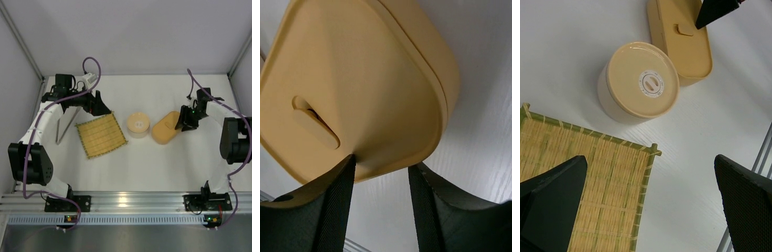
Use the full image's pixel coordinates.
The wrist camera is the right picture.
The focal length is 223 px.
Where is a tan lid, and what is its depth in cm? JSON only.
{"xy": [641, 81], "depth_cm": 32.3}
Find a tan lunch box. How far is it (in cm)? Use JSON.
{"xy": [689, 52], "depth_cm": 40.1}
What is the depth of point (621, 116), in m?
0.34
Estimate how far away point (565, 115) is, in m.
0.33
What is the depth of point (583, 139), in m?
0.33
